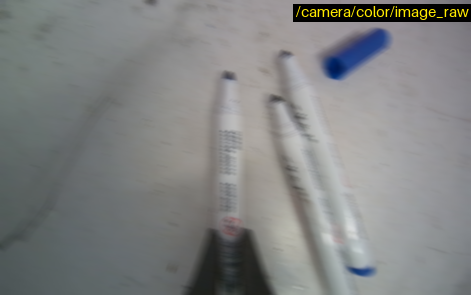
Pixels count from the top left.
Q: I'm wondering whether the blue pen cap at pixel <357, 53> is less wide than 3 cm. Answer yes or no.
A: Yes
